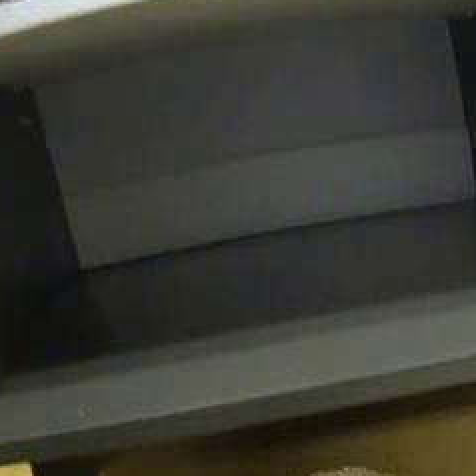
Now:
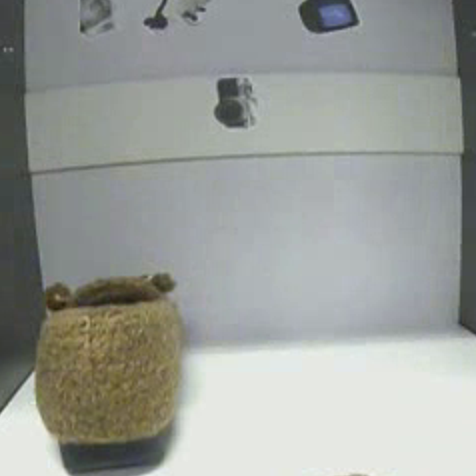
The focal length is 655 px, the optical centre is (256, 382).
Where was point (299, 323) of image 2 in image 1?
hidden
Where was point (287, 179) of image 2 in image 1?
out of view
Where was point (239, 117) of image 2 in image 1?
out of view
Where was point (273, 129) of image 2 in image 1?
out of view
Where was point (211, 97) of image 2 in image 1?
out of view
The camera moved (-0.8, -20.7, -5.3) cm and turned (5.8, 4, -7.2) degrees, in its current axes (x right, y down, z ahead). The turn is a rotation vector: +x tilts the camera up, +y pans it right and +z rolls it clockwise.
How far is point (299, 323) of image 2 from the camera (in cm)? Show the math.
In image 1: hidden, so can't triangulate
Depth by eye ≈ 51.6 cm
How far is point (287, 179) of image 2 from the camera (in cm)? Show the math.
In image 1: out of view, so can't triangulate
Depth by eye ≈ 47.2 cm
